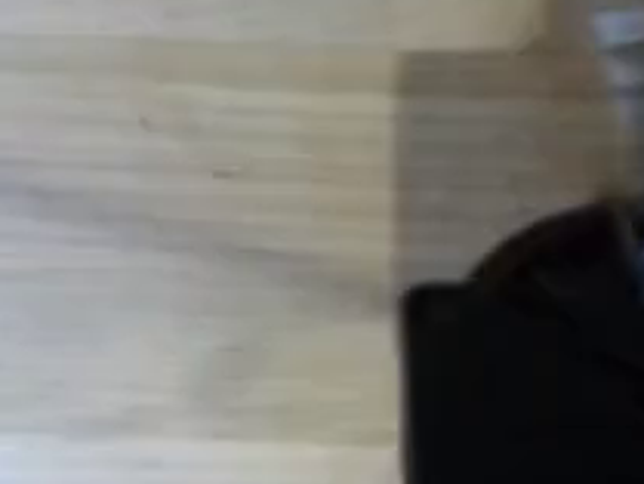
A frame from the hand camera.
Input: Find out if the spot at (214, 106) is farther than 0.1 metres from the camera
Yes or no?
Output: yes
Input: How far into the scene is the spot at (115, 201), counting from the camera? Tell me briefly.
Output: Maybe 0.208 metres.
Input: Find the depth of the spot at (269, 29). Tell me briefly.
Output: Its depth is about 0.188 metres.
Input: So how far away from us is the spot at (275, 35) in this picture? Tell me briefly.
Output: Its depth is about 0.188 metres.
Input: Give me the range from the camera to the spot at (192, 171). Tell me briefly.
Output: Its depth is about 0.203 metres.
